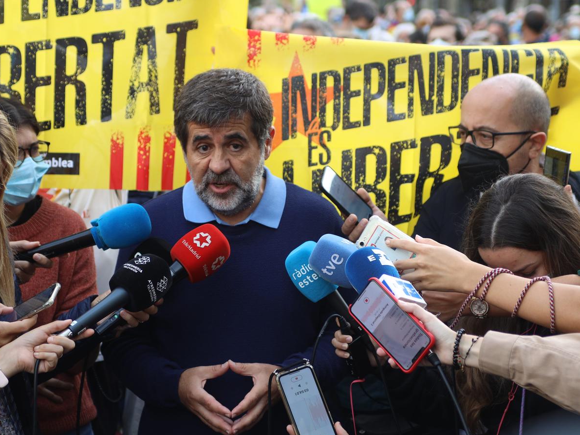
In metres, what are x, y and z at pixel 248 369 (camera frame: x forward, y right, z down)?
(2.59, -0.13, 0.49)

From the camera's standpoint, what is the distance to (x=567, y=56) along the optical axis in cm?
407

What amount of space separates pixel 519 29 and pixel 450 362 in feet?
50.4

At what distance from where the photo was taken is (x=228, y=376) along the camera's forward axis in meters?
2.68

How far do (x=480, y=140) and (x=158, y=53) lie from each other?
5.09 ft

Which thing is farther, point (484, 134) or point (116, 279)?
point (484, 134)

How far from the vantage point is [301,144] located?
12.9 ft

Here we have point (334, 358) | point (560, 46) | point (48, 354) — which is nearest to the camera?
point (48, 354)

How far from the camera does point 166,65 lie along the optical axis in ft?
12.6

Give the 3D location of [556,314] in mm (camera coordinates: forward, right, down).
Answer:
(2238, 719, 264)

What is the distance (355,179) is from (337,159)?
13 centimetres

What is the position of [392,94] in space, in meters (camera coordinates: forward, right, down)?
(4.00, 0.50, -0.61)

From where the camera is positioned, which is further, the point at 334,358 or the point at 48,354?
the point at 334,358

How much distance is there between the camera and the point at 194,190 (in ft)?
9.42

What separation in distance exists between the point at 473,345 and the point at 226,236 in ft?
3.44

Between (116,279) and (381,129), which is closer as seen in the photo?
(116,279)

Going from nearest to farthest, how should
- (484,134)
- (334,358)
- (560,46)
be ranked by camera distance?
(334,358), (484,134), (560,46)

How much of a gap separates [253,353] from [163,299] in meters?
0.36

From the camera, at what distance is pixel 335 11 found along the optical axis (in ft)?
60.8

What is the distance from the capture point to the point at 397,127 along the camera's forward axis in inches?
157

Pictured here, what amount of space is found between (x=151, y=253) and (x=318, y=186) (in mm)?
1460

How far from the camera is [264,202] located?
2.87 metres

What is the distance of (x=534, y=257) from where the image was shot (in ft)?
8.78
